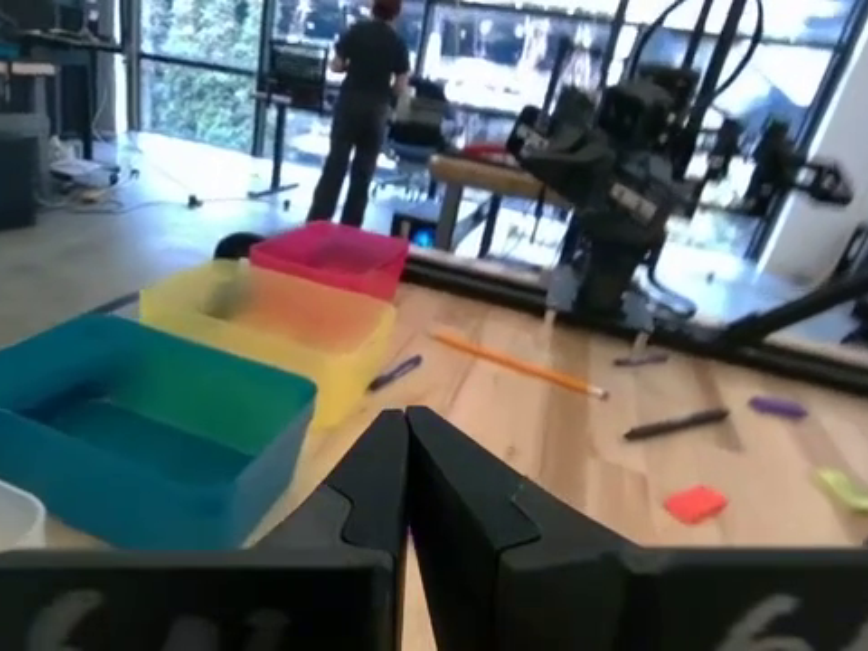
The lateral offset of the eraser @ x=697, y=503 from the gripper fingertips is 24.0 cm to the right.
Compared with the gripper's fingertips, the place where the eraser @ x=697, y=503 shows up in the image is lower.
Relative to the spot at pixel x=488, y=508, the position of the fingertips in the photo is higher.
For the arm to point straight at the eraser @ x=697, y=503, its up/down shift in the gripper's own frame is 20.3 cm down.
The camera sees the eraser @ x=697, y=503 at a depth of 41.7 cm.
